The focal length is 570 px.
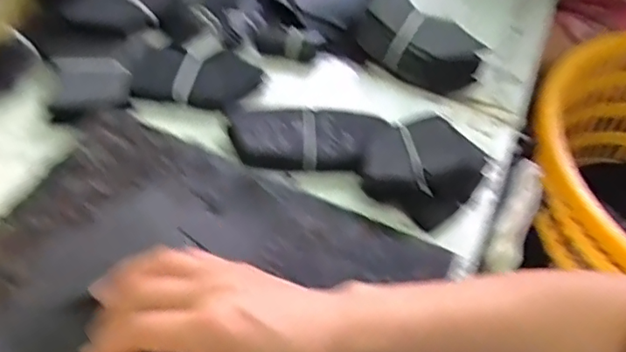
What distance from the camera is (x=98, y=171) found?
0.492m

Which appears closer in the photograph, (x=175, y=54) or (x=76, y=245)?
(x=76, y=245)

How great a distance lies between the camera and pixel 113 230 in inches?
17.76

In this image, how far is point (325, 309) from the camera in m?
0.349

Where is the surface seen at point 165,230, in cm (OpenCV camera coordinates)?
(-11.6, 4.3, 45.0)

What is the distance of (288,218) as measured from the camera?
490 mm

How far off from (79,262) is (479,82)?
0.466 meters

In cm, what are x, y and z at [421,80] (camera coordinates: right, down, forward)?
(12.3, -10.7, 63.5)

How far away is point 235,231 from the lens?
47.0cm

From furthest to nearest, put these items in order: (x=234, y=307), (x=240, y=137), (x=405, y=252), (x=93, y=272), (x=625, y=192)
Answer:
1. (x=625, y=192)
2. (x=240, y=137)
3. (x=405, y=252)
4. (x=93, y=272)
5. (x=234, y=307)

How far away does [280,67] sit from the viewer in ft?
2.145

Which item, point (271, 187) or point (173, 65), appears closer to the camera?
point (271, 187)

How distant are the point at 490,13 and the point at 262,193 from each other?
1.583 ft

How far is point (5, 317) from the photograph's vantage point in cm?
40.5

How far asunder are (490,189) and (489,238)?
2.41 inches

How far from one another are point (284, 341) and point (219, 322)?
0.128ft

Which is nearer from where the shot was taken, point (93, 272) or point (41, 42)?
point (93, 272)

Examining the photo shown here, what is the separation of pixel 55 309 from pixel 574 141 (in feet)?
2.704

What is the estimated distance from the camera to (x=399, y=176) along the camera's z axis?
0.490m

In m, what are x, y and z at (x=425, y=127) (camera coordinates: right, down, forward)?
(0.103, -0.044, 0.517)

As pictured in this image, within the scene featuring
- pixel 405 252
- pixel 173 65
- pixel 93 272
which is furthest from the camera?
pixel 173 65

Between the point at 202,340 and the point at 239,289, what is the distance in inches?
1.51

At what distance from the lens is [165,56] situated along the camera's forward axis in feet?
1.983
